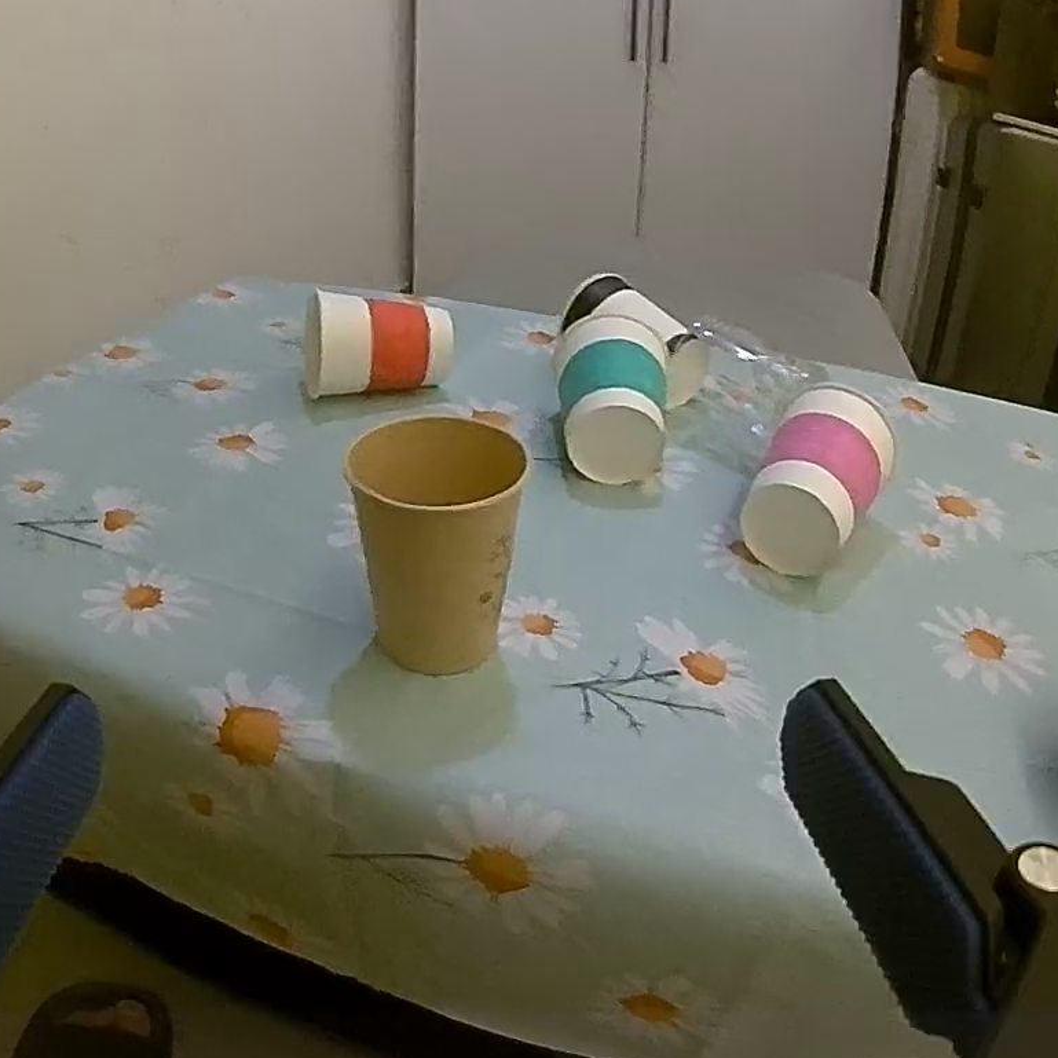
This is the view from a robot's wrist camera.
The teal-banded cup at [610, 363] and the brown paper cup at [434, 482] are 17.3cm apart.
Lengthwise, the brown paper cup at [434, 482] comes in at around 10.1cm.
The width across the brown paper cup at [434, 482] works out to 5.6cm.
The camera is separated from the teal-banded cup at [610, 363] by 47.0cm.
